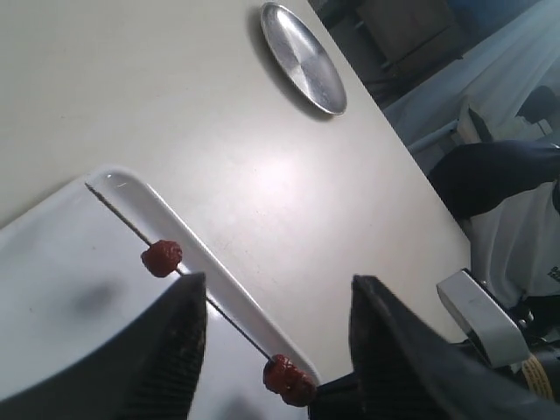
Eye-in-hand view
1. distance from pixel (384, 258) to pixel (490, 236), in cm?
42.2 cm
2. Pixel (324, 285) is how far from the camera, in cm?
44.4 cm, roughly.
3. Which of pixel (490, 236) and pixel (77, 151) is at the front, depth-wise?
Pretty sure it's pixel (77, 151).
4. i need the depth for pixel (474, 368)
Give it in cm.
I'd estimate 7.5 cm.
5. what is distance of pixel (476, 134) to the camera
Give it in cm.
Around 170.5 cm.
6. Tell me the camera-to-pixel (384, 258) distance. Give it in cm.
I'd estimate 57.9 cm.
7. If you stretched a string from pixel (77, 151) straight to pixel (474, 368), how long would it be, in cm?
Estimated: 28.9 cm.
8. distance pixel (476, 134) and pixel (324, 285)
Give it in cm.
149.1 cm
